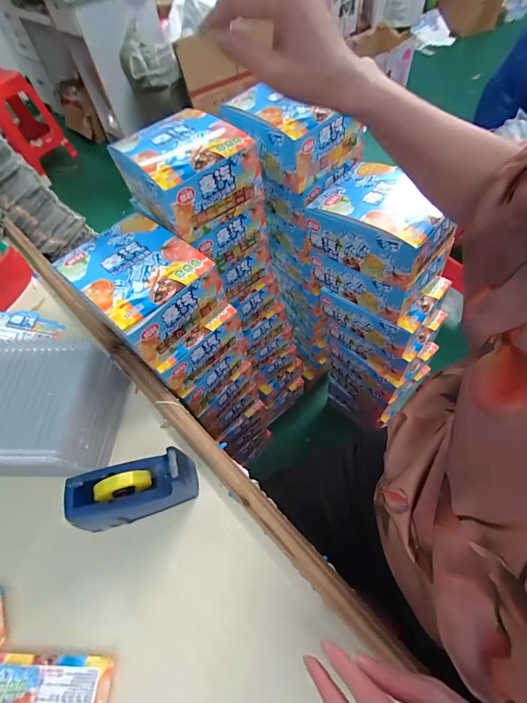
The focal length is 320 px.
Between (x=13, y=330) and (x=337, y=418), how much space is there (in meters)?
0.891

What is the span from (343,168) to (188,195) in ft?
0.993

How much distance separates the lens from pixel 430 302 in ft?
1.954

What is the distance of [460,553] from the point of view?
23.4cm

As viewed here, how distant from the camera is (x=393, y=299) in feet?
1.770

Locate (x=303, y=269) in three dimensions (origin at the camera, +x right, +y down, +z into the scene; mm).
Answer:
(90, -184, 708)

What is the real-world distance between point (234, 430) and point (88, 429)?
1.306ft

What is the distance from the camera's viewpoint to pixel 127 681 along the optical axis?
0.329m

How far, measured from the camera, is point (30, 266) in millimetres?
660

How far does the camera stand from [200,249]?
49.9 cm

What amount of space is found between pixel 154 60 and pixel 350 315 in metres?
1.832

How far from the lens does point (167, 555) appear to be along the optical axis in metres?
0.391

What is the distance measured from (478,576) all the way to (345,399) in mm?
785

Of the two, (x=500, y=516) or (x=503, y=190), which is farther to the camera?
(x=503, y=190)

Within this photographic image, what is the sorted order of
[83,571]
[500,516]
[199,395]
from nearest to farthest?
[500,516], [83,571], [199,395]

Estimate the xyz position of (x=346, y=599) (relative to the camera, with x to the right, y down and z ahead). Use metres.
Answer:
(0.090, 0.269, 0.344)

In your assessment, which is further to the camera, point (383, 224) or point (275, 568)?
point (383, 224)

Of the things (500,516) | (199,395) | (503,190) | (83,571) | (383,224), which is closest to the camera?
(500,516)

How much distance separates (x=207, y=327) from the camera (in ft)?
1.614

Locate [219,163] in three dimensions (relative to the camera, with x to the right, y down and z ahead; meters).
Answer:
(-0.059, -0.254, 0.430)

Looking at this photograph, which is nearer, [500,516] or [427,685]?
[500,516]

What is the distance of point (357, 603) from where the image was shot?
34.3 centimetres

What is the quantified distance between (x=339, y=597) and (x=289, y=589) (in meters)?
0.057
